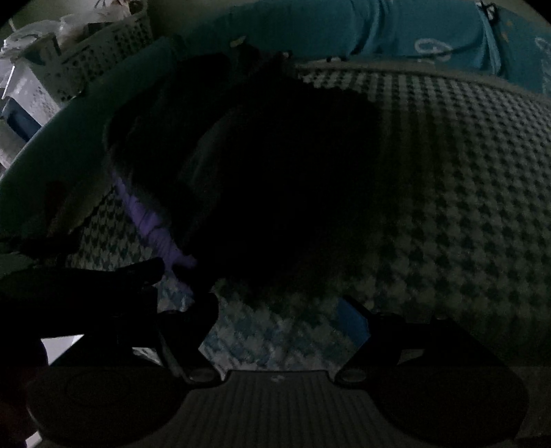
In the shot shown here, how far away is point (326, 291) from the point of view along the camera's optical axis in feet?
0.59

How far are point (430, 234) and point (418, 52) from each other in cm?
40.4

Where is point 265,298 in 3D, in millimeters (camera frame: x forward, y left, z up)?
(190, 8, -57)

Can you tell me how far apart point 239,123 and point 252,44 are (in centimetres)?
42.2

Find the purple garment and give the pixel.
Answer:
(155, 224)

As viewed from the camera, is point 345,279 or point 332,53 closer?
point 345,279

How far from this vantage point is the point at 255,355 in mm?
169

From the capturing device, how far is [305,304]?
0.590 feet

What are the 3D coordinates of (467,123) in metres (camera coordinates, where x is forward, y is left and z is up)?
(0.252, -0.259, 0.141)

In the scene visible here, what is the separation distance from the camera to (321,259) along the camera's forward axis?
0.20 metres

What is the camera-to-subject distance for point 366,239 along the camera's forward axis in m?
0.20

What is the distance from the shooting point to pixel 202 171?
17.7 cm

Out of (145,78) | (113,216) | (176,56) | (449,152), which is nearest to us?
(449,152)

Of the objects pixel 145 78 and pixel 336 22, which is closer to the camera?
pixel 336 22

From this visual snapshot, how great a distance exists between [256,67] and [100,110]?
341 millimetres

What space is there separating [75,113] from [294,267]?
45.4 cm

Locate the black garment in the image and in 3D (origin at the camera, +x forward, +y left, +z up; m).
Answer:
[269,179], at (0.184, 0.005, 0.032)

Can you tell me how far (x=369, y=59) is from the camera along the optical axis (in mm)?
389

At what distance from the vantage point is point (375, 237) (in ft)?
0.64
